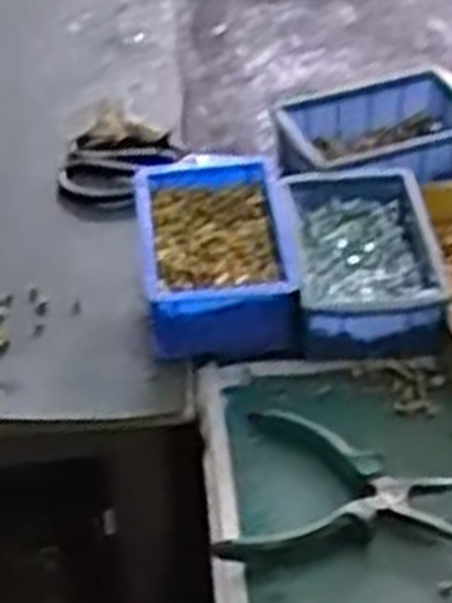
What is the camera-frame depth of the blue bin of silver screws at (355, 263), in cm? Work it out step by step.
Edge pixels: (364, 169), (364, 357)
Real size across the line of sight ~ 12.7 cm
Size in pixels = 357 - 169 = 188 px
Focal length ~ 1170 px
Depth = focal length * real size / size in pixels = 1170 * 12.7 / 188 = 79.0 cm
